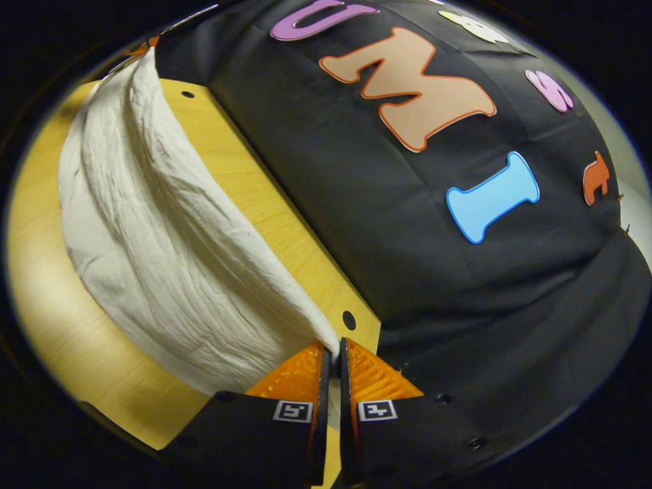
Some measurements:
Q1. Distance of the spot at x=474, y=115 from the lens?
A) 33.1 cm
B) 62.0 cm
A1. A

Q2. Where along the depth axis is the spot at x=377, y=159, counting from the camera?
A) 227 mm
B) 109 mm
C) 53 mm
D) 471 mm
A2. D

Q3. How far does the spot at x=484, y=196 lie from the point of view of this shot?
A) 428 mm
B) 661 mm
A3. A

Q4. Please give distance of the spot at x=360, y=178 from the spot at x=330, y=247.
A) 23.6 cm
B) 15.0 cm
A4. A

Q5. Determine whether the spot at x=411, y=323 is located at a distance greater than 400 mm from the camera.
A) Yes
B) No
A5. A

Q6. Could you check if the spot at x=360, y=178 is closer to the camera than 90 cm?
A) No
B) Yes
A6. B

